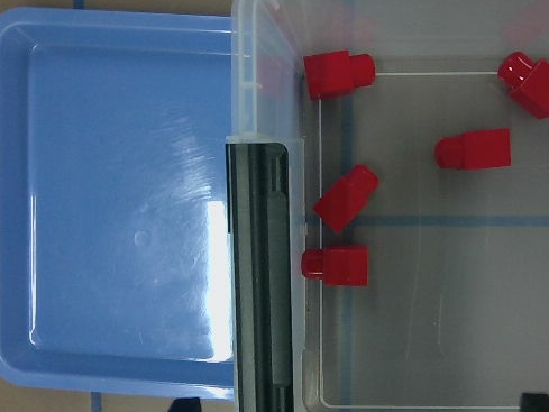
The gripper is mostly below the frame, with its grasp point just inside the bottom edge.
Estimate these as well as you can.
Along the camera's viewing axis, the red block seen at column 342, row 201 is 0.427 m out.
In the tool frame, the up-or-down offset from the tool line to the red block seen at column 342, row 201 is 0.042 m up.
